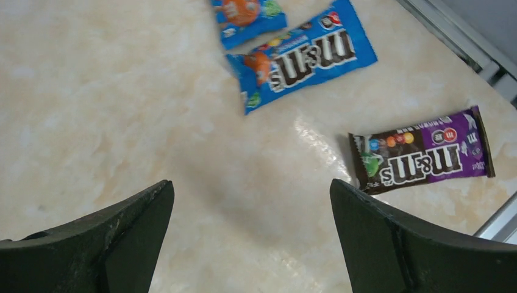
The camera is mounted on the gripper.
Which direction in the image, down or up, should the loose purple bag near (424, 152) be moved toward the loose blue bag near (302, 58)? up
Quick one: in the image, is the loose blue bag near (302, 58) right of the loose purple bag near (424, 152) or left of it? left
